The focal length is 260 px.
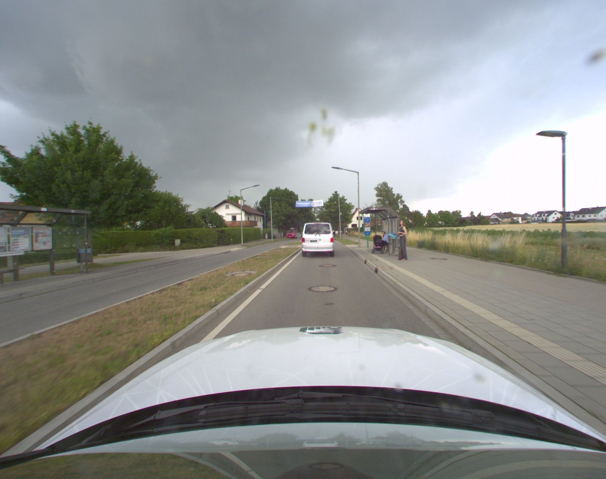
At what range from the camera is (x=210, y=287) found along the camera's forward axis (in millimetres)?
7252

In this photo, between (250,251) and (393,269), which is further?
(250,251)

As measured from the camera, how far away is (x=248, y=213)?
58185 mm

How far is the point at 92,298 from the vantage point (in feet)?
23.0

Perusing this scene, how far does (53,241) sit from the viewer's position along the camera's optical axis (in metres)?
11.3

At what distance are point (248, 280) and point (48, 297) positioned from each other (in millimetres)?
5421

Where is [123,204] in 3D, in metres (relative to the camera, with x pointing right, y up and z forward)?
(-8.79, 1.72, 13.25)

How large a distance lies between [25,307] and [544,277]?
13108 mm

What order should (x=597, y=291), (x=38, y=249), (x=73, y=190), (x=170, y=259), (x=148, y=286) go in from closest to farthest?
(x=597, y=291), (x=148, y=286), (x=38, y=249), (x=73, y=190), (x=170, y=259)

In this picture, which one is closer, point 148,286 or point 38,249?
point 148,286

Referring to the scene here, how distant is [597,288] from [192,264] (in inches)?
597

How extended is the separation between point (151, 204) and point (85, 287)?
21.2 feet

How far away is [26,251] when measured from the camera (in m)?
10.4

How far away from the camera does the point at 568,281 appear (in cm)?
634

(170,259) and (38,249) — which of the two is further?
(170,259)

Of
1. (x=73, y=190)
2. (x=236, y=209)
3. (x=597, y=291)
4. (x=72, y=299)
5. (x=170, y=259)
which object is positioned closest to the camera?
(x=597, y=291)

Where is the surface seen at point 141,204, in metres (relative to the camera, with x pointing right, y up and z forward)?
(-8.26, 1.82, 13.85)

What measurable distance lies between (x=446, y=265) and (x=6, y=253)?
51.5 ft

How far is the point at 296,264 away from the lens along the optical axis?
11.7 metres

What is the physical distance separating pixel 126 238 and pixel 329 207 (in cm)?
2913

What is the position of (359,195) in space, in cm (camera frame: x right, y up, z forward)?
(454, 345, 2037)

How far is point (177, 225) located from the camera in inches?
1177

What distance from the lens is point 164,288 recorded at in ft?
23.6
